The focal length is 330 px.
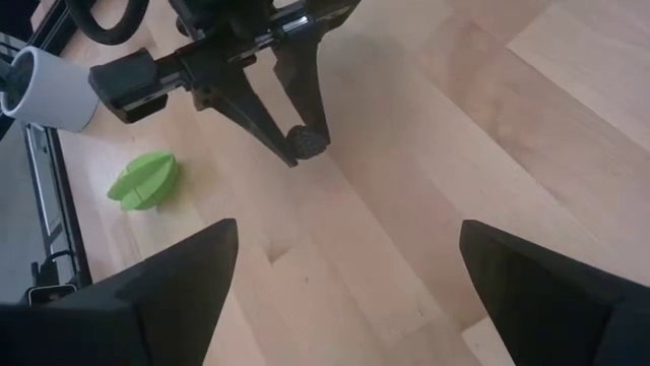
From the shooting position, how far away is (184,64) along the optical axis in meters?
0.19

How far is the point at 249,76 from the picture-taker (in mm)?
327

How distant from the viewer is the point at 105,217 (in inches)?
15.99

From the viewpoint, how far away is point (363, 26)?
0.27 metres

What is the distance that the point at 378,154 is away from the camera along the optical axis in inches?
9.74

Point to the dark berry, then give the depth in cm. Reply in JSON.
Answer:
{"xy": [306, 141], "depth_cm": 22.1}

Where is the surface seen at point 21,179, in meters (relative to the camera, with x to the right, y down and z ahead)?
(-0.483, -0.006, 0.522)

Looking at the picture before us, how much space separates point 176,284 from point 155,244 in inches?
12.65

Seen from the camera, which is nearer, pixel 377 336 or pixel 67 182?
pixel 377 336

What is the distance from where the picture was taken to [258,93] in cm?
31.8

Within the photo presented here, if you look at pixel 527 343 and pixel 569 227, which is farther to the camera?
pixel 569 227

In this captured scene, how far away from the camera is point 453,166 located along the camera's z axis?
8.66 inches

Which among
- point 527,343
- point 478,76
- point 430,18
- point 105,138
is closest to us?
point 527,343

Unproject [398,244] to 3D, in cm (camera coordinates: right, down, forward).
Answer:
(5.0, 4.2, 22.8)

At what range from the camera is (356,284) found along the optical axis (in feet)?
0.78

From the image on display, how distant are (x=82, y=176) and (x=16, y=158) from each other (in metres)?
0.21

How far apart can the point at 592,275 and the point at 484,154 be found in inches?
6.23

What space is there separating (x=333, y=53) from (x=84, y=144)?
1.297 feet
